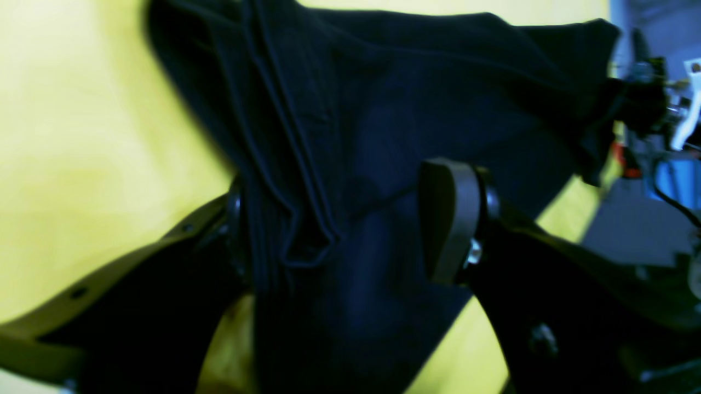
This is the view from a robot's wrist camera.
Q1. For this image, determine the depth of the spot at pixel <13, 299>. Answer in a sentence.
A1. The spot at pixel <13, 299> lies at roughly 91 millimeters from the camera.

